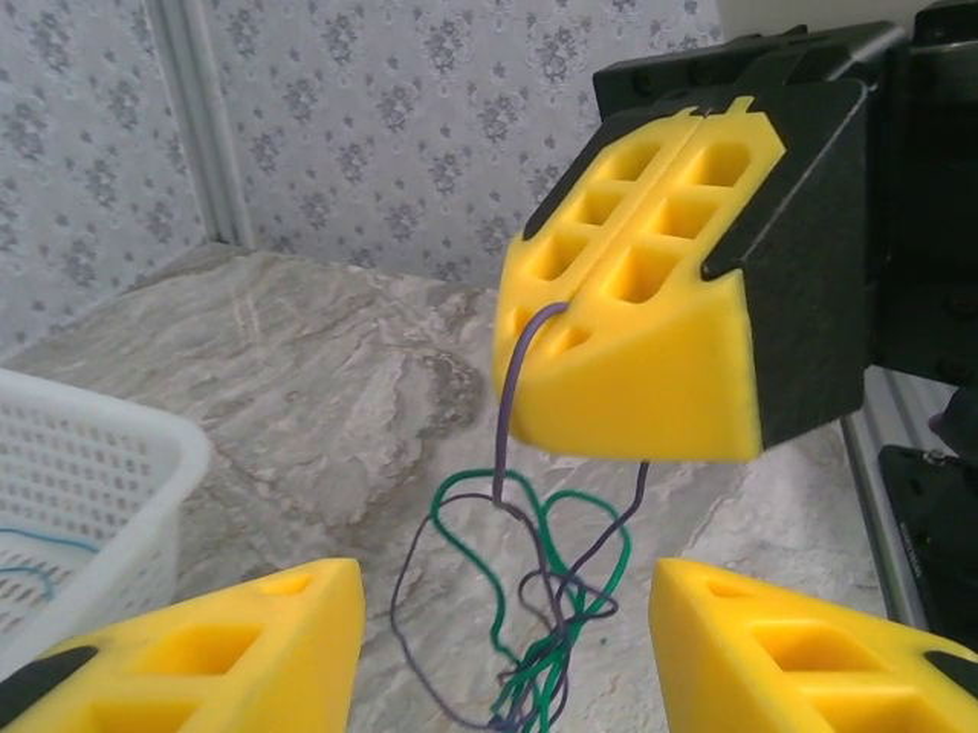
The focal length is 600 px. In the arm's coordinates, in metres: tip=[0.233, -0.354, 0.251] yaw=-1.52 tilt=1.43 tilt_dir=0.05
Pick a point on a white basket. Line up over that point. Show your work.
White basket: pixel (100, 469)
Where the gripper would land: below the image
Gap right in the image ~ -0.221 m
Gap up in the image ~ 0.183 m
Image right, in the arm's axes = (cos(yaw), sin(yaw)) = (cos(-1.52), sin(-1.52)) = (0.051, -0.999)
Image up, in the arm's axes = (-sin(yaw), cos(yaw)) = (0.999, 0.051)
Move = gap right * image right + gap up * image up = -0.221 * (0.051, -0.999) + 0.183 * (0.999, 0.051) = (0.172, 0.230) m
Target = tip + move = (0.233, -0.354) + (0.172, 0.230) = (0.405, -0.124) m
Distance to move = sqrt(0.172**2 + 0.230**2) = 0.287 m
Lined up before the move (within 0.02 m)? 0.287 >= 0.02, so no
